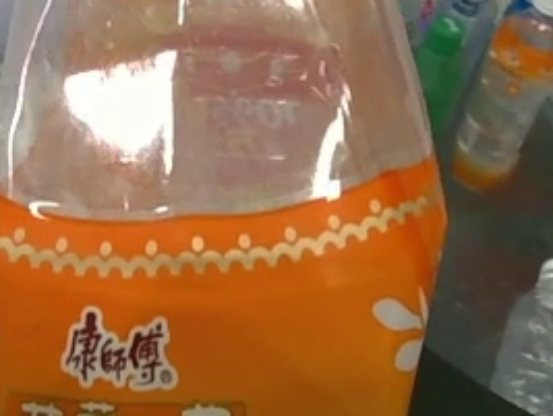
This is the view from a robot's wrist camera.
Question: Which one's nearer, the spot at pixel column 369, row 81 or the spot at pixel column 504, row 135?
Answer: Pretty sure it's the spot at pixel column 369, row 81.

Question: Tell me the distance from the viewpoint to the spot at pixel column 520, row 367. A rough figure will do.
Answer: About 66 centimetres.

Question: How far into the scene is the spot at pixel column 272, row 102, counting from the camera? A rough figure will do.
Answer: Looks like 7 centimetres.

